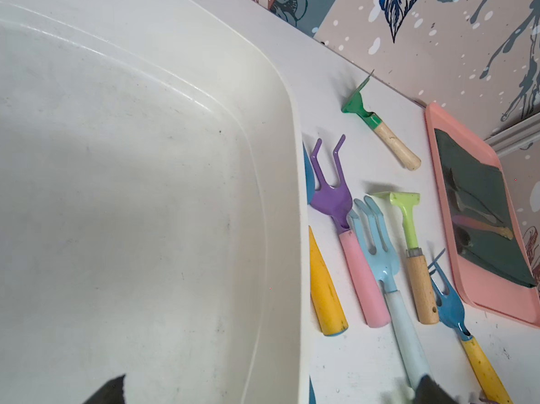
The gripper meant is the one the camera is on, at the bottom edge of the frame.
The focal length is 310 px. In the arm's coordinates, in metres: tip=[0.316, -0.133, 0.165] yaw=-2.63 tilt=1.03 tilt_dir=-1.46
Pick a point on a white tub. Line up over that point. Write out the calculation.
White tub: at (70, 215)
Spot straight below the gripper: (151, 381)
Gap right in the picture ≈ -0.070 m
Gap up in the picture ≈ 0.098 m
Picture right, in the arm's axes = (cos(yaw), sin(yaw)) = (cos(-2.63), sin(-2.63)) = (-0.872, -0.490)
Picture up, in the arm's axes = (-sin(yaw), cos(yaw)) = (0.490, -0.872)
Move = gap right × picture right + gap up × picture up = -0.070 × (-0.872, -0.490) + 0.098 × (0.490, -0.872) = (0.109, -0.051) m
Goal = tip + move = (0.316, -0.133) + (0.109, -0.051) = (0.425, -0.184) m
Length of the move = √(0.109² + (-0.051)²) = 0.120 m
Lined up before the move (within 0.02 m)? 0.120 ≥ 0.02, so no
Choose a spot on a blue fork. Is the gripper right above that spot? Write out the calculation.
Blue fork: at (383, 261)
Spot straight below the gripper: (151, 381)
Gap right in the picture ≈ 0.250 m
Gap up in the picture ≈ 0.118 m
Picture right, in the arm's axes = (cos(yaw), sin(yaw)) = (cos(-2.63), sin(-2.63)) = (-0.872, -0.490)
Picture up, in the arm's axes = (-sin(yaw), cos(yaw)) = (0.490, -0.872)
Move = gap right × picture right + gap up × picture up = 0.250 × (-0.872, -0.490) + 0.118 × (0.490, -0.872) = (-0.160, -0.225) m
Goal = tip + move = (0.316, -0.133) + (-0.160, -0.225) = (0.156, -0.358) m
Length of the move = √((-0.160)² + (-0.225)²) = 0.276 m
Lined up (within 0.02 m)? 0.276 ≥ 0.02, so no
